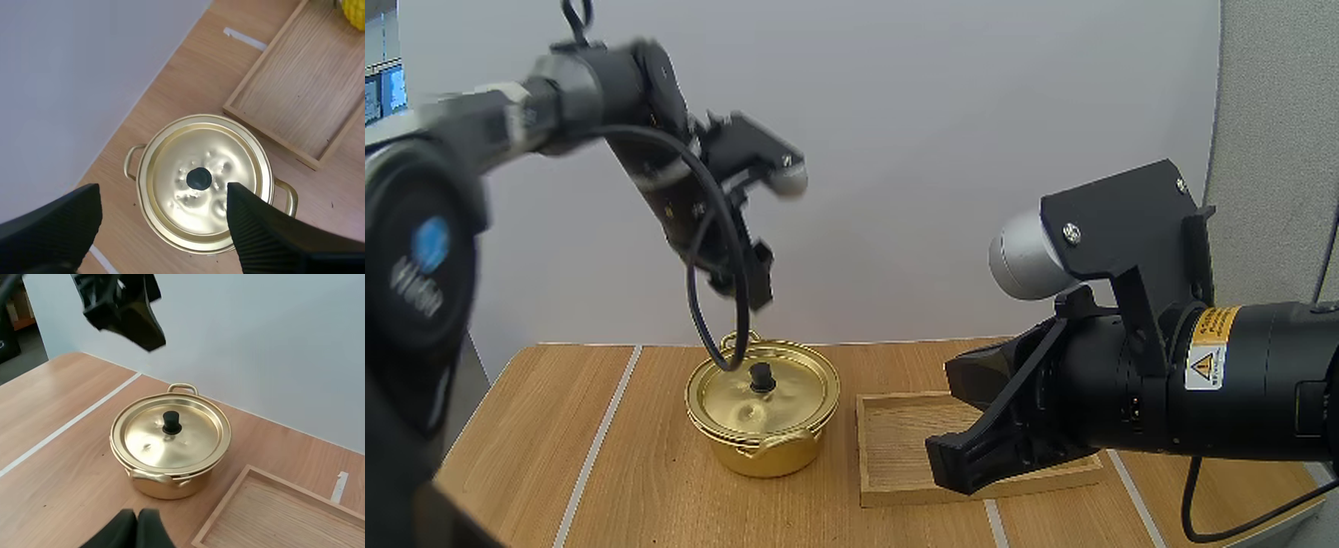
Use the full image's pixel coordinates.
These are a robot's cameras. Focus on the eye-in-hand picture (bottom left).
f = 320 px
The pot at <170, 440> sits 0.438 meters from the camera.
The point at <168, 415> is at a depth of 0.443 meters.
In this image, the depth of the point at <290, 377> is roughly 0.537 meters.
